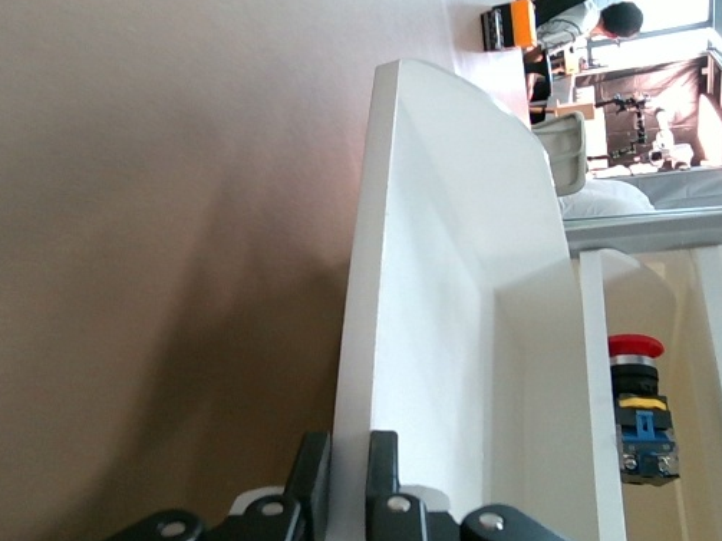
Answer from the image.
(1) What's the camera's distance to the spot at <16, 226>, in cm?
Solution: The spot at <16, 226> sits about 16.7 centimetres away.
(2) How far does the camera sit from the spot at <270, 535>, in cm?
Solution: Approximately 11.0 centimetres.
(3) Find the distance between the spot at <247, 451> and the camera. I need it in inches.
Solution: 10.3 inches, roughly.
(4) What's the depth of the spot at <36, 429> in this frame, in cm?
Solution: I'd estimate 17.0 centimetres.
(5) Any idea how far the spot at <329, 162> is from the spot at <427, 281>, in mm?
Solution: Close to 117 millimetres.
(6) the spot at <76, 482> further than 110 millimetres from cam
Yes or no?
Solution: Yes.
